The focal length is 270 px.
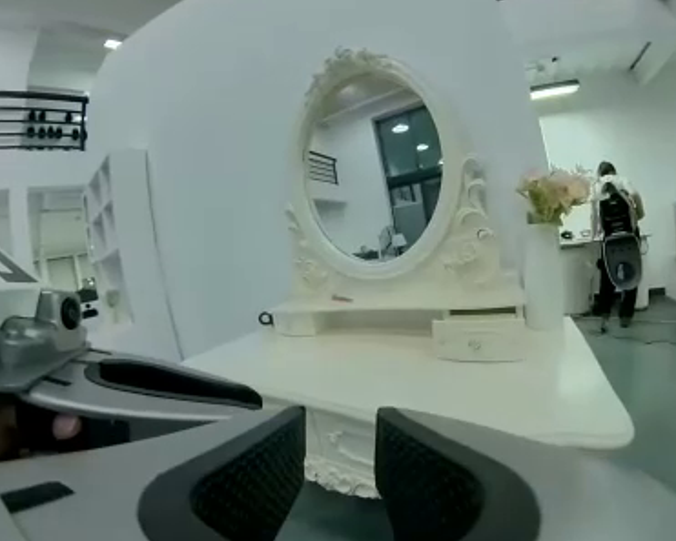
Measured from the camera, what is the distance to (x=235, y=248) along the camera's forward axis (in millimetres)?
1181

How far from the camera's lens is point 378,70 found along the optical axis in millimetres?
684

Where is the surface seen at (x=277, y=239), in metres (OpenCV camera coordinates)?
(-0.229, -0.118, 1.031)

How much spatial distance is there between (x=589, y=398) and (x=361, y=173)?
0.79m

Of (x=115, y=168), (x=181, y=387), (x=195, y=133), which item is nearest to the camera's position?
(x=181, y=387)

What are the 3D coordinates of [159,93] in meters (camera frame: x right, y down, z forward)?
(-1.156, -1.144, 1.433)

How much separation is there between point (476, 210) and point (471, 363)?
1.198 feet

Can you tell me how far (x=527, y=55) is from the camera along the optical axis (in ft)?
6.27

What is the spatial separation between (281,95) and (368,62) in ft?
1.22

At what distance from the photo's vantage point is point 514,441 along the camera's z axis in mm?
66

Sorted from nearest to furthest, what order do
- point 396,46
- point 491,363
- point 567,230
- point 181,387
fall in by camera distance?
point 181,387, point 491,363, point 396,46, point 567,230

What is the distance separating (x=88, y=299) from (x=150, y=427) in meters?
3.21

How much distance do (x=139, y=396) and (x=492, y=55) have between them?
89.8 centimetres

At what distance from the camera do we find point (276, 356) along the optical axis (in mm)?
730

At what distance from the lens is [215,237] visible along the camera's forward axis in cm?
125.2

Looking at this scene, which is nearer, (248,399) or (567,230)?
(248,399)

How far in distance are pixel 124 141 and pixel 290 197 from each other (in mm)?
1952

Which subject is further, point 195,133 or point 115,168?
point 115,168

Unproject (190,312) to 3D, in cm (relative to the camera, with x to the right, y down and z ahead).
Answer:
(-87.8, 24.6, 152.0)

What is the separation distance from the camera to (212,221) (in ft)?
4.12

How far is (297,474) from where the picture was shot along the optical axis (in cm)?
9.7

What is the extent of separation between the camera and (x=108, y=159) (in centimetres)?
144.4

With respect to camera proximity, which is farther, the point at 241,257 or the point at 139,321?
the point at 139,321
